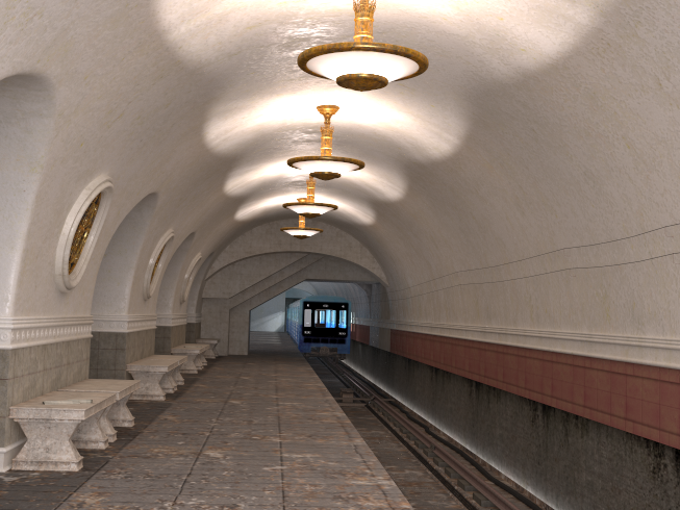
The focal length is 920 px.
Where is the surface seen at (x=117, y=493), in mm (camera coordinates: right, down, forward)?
(-1601, 1716, 6624)

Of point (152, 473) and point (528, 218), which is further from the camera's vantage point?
point (528, 218)

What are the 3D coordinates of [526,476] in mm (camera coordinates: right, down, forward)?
(2574, 3057, 12846)

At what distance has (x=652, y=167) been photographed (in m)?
7.67

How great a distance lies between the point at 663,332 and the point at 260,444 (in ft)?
13.2

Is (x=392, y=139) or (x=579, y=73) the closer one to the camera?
(x=579, y=73)

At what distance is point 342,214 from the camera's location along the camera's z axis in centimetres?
2321

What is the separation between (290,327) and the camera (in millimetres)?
57147

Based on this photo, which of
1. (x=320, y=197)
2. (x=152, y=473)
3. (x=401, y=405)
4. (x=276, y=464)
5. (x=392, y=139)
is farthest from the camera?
(x=401, y=405)

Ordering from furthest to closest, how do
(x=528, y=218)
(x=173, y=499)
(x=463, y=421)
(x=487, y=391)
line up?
(x=463, y=421) → (x=487, y=391) → (x=528, y=218) → (x=173, y=499)

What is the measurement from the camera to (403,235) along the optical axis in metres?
19.9

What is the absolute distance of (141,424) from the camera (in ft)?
34.9

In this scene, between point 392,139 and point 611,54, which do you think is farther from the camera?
point 392,139

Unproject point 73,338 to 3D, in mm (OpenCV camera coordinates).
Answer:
(-2797, 879, 9650)

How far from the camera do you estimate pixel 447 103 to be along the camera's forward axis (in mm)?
10401

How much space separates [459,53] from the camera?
8.72 meters

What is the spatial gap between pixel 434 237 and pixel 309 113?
5.59m

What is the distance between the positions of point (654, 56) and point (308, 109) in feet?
20.1

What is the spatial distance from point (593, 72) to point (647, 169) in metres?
0.98

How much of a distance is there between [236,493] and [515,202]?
20.0 ft

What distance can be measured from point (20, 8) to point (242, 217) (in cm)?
1693

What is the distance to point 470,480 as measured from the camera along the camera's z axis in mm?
13007

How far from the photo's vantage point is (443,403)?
19125 millimetres
